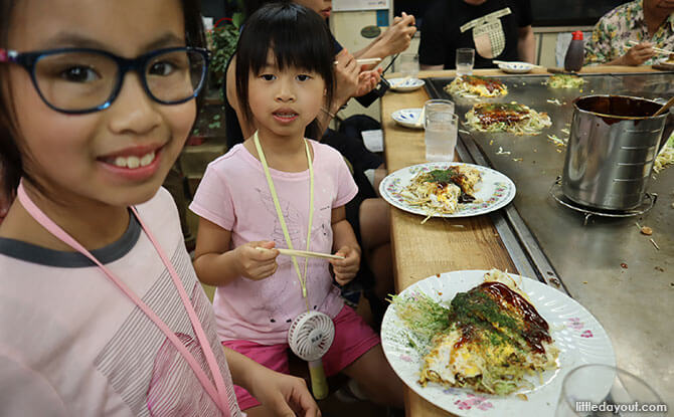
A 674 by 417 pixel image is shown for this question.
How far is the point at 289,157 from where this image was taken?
57.3 inches

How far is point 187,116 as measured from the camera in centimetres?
67

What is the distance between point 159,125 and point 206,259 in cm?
83

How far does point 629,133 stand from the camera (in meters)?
1.12

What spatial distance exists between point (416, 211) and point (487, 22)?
308 centimetres

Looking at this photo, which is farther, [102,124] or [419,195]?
[419,195]

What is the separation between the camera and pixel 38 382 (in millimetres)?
581

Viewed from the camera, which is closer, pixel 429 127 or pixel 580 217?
pixel 580 217

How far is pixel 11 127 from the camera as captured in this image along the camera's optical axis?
1.76ft

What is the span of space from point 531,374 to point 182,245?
749 millimetres

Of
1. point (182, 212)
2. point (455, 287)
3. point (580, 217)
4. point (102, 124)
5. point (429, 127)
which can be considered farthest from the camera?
point (182, 212)

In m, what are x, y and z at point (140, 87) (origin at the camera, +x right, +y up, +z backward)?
(-0.26, 0.16, -0.58)

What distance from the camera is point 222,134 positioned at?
3723 millimetres

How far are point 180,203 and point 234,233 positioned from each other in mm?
1967

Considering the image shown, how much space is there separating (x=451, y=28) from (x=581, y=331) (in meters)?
3.47

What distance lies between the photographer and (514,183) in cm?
149

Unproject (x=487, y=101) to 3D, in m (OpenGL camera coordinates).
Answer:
(0.86, 0.61, -2.46)

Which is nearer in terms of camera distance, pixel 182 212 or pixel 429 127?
pixel 429 127

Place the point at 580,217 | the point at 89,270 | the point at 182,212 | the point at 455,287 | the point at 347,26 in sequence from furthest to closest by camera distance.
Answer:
1. the point at 347,26
2. the point at 182,212
3. the point at 580,217
4. the point at 455,287
5. the point at 89,270

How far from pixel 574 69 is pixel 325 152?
2.30 metres

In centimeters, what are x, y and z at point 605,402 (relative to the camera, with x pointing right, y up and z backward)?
(36, -26, -58)

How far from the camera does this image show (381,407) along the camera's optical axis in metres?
1.70

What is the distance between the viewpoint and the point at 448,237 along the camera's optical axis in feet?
3.97
